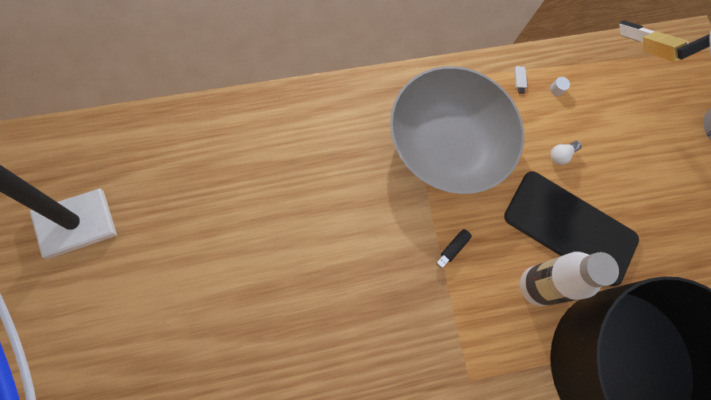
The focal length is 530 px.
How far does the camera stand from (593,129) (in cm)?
66.0

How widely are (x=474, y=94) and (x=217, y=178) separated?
31.2 centimetres

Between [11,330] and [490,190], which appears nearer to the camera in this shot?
[11,330]

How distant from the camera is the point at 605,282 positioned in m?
0.47

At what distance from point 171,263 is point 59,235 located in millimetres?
111

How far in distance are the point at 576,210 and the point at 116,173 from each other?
1.697 ft

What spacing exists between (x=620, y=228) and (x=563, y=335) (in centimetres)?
15.2

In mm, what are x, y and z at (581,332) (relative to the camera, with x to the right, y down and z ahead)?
(222, 131, 525)

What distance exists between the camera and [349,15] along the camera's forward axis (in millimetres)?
1002

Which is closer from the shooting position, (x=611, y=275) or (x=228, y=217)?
(x=611, y=275)

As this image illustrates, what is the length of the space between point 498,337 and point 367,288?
15.2 centimetres

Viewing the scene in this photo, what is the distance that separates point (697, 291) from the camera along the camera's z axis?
1.732 ft

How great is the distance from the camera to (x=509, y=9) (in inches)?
43.83

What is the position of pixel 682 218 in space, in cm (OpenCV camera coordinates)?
(39.3, 2.2, 64.1)

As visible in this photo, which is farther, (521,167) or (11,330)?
(521,167)

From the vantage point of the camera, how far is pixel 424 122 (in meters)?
0.63

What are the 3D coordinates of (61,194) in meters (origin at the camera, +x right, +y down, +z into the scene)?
(-0.309, -0.005, 0.560)

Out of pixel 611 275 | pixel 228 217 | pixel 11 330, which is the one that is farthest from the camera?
pixel 228 217

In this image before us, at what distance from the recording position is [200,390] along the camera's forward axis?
0.53m

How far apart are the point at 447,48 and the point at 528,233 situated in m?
0.72

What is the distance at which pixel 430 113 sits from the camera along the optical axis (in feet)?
2.08

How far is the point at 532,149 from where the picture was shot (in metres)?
0.64

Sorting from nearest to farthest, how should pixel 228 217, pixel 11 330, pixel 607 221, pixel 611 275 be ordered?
pixel 11 330 < pixel 611 275 < pixel 228 217 < pixel 607 221
